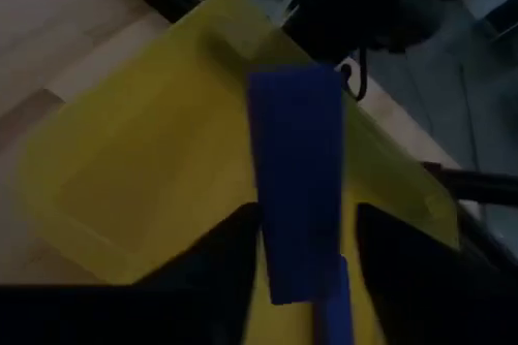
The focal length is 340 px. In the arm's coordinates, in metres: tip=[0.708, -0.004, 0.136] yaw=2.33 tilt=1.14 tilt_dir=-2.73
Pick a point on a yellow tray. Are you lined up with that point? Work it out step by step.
Yellow tray: pixel (142, 169)
Where the gripper would land if it went straight down: (308, 220)
Gap right in the image ~ -0.038 m
Gap up in the image ~ 0.065 m
Image right, in the arm's axes = (cos(yaw), sin(yaw)) = (cos(2.33), sin(2.33)) = (-0.688, 0.725)
Image up, in the arm's axes = (-sin(yaw), cos(yaw)) = (-0.725, -0.688)
Move = gap right * image right + gap up * image up = -0.038 * (-0.688, 0.725) + 0.065 * (-0.725, -0.688) = (-0.021, -0.072) m
New position = tip + move = (0.708, -0.004) + (-0.021, -0.072) = (0.687, -0.076) m
Length of the move = sqrt((-0.021)**2 + (-0.072)**2) = 0.075 m
Lined up (within 0.02 m)? 0.075 >= 0.02, so no
